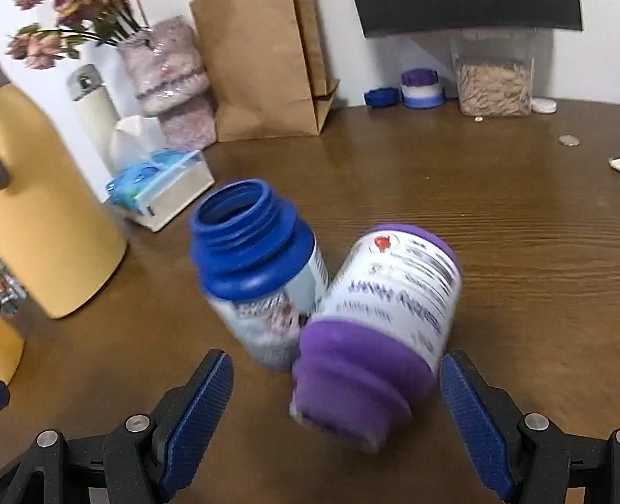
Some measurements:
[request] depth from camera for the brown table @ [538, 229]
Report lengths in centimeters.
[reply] 21.5
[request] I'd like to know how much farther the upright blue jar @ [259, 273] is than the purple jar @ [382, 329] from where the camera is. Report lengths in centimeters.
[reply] 2.3
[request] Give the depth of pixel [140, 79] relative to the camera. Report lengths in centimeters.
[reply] 45.0
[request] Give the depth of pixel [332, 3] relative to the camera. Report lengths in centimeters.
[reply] 40.6
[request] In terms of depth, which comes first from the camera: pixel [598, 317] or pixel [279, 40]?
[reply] pixel [598, 317]
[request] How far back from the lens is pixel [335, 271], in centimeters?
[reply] 24.6
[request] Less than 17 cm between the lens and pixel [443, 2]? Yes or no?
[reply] no
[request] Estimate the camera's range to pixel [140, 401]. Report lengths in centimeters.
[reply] 20.5
